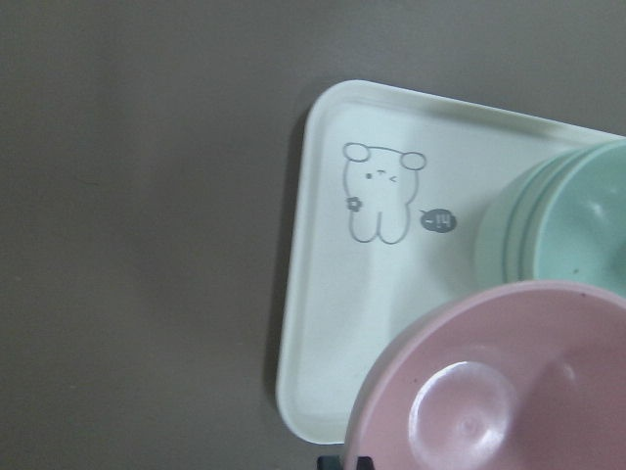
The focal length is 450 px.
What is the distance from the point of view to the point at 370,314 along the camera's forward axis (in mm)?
290

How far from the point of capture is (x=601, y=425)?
0.198 metres

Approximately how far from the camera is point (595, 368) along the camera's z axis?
19.7 centimetres

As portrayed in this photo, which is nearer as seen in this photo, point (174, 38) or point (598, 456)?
point (598, 456)

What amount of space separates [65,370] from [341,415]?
0.160 m

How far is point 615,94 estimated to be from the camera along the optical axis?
1.194 feet

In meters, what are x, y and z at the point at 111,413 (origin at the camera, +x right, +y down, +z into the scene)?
(-0.108, 0.094, 0.244)

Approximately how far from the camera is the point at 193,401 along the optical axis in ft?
0.843

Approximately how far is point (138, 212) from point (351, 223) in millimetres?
126

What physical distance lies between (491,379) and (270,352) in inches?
4.88

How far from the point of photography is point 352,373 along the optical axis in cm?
28.6

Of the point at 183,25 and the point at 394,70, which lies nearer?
the point at 183,25

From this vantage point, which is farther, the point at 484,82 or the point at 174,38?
the point at 484,82

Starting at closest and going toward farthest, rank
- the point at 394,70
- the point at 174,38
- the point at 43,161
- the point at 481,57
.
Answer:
1. the point at 43,161
2. the point at 174,38
3. the point at 394,70
4. the point at 481,57

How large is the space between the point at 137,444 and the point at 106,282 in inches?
3.54

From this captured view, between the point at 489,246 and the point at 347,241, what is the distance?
9.1 centimetres

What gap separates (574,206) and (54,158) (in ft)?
1.051

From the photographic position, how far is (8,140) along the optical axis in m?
0.230

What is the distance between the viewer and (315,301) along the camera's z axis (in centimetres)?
27.8

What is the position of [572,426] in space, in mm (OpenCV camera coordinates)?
(116, 85, 203)

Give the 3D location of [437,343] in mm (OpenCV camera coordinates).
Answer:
(53, 45, 194)

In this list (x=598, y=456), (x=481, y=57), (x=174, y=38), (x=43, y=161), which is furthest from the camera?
(x=481, y=57)

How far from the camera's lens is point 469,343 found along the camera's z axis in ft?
0.655
